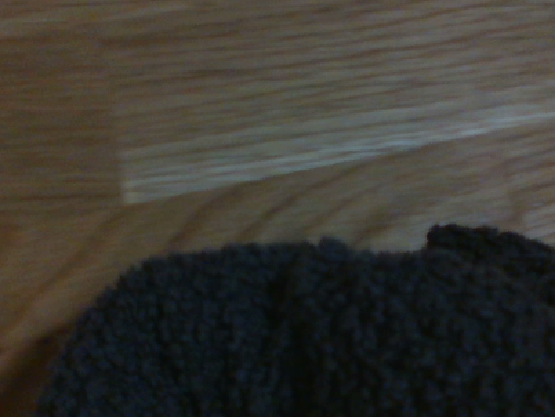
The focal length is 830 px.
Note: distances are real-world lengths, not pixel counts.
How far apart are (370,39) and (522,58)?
1.57 inches

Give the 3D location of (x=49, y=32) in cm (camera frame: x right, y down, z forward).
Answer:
(-5.6, -4.3, 20.9)

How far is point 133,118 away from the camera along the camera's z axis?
8.14 inches

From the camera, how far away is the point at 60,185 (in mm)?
199

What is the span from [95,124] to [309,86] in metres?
0.05

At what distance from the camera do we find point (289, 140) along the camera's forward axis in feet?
0.68

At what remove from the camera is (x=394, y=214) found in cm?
20.3

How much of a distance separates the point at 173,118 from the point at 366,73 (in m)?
0.05

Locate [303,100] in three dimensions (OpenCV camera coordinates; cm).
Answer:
(0.6, -2.7, 21.0)

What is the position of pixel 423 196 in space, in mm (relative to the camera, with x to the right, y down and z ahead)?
(36, -3, 205)

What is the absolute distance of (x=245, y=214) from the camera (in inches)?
7.88

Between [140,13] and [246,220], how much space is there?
0.199 ft

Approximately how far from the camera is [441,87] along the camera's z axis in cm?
21.4

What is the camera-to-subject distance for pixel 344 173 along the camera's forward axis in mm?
205

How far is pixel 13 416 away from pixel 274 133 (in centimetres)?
8.9

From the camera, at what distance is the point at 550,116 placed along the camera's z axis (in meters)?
0.21

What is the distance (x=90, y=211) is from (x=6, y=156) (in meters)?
0.02

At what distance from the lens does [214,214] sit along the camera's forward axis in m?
0.20
